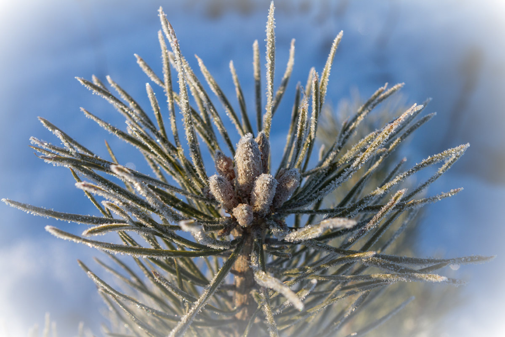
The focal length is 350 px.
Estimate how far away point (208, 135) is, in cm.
9.0
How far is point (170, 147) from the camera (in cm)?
8.1
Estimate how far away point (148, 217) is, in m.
0.067
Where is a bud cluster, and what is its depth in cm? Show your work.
Pixel: (251, 180)
Endpoints: (237, 144), (263, 216)
Apparent size = sqrt((263 - 237)**2 + (216 - 144)**2) = 77 px
True size ~ 1.6 cm
Depth = focal length * true size / apparent size = 350 * 1.6 / 77 = 7.3 cm
